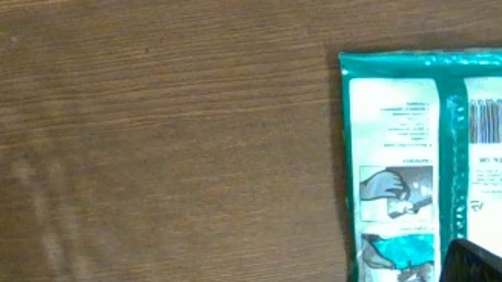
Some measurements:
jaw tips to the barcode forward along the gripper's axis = 237 mm
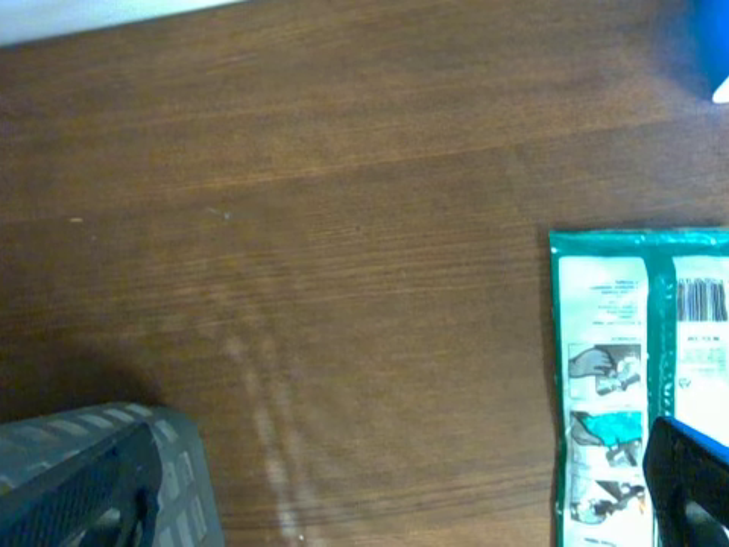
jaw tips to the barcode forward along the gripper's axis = 236 mm
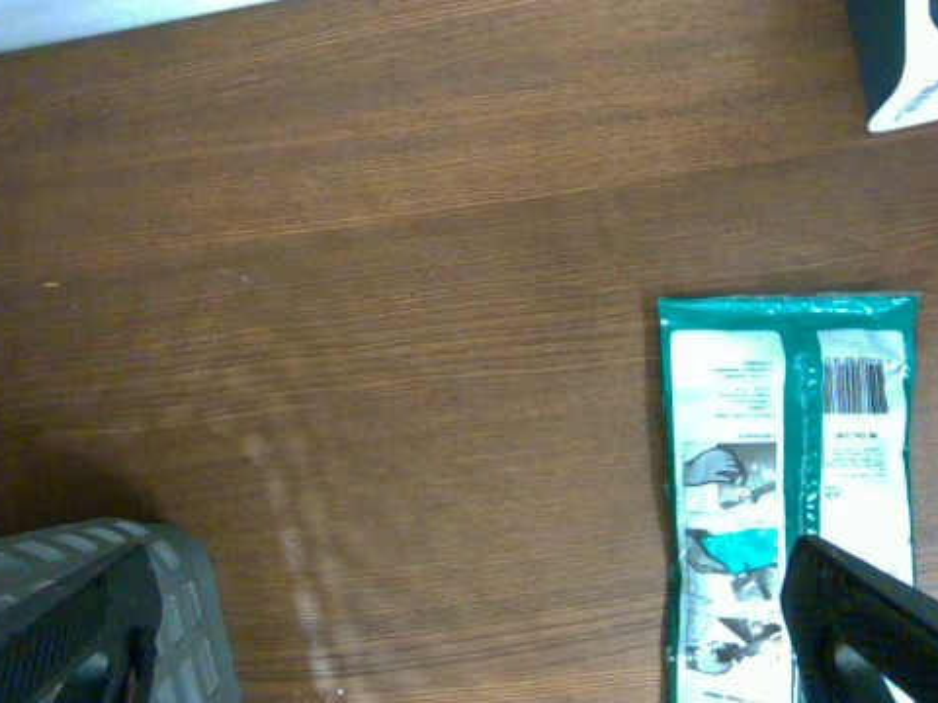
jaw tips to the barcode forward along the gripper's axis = 236 mm
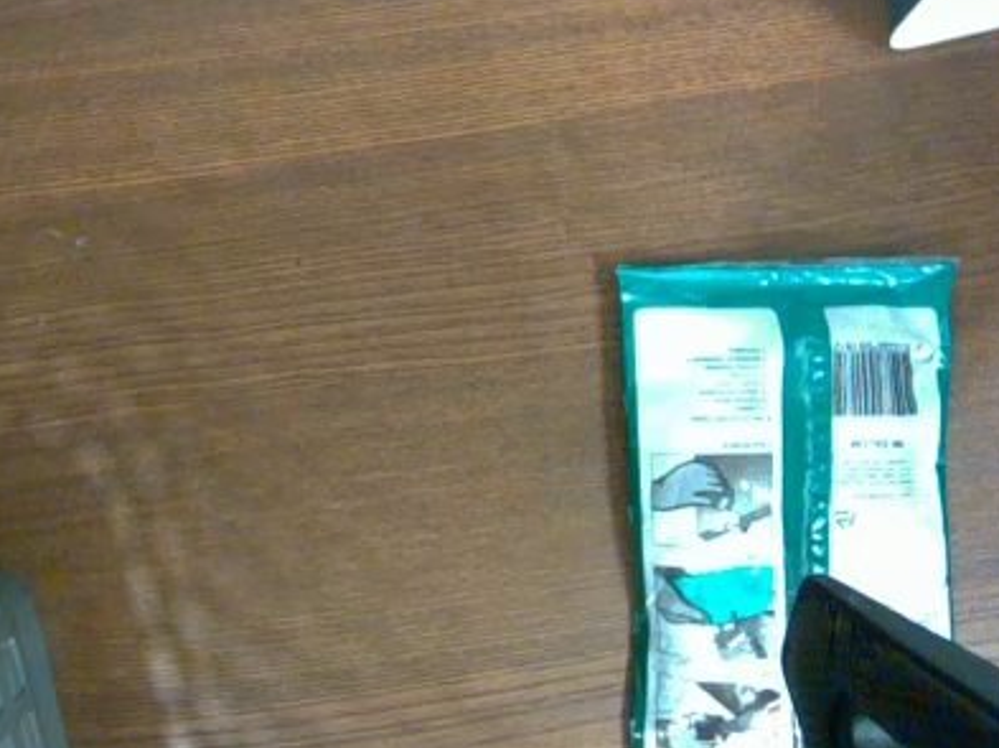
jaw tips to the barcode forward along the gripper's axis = 237 mm
